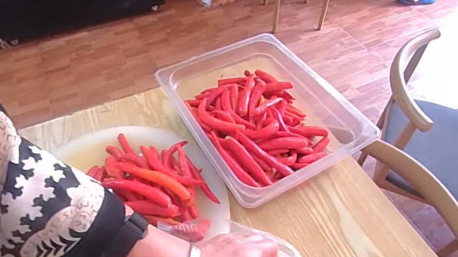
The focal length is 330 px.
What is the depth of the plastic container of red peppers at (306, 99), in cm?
60.7
